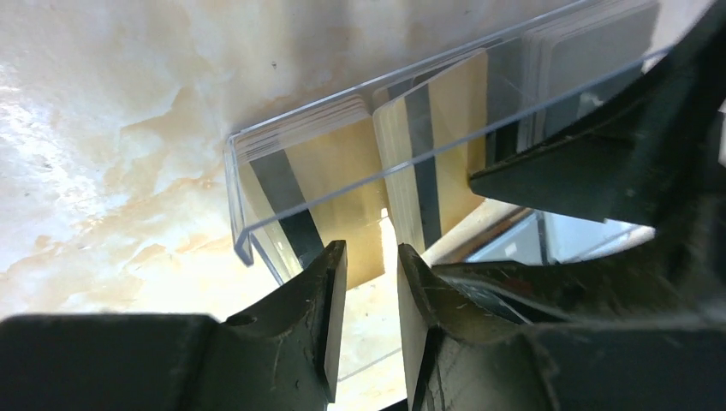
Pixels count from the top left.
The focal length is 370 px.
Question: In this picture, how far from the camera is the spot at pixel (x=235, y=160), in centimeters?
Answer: 13.7 cm

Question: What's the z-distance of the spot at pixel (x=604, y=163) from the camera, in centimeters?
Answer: 13.7 cm

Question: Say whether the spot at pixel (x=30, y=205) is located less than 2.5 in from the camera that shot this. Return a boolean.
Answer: False

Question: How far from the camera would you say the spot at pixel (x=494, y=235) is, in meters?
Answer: 0.243 m

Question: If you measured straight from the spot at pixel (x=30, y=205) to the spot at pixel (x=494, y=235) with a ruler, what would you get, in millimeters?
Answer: 233 mm

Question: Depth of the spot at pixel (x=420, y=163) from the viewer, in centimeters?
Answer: 15.9 cm

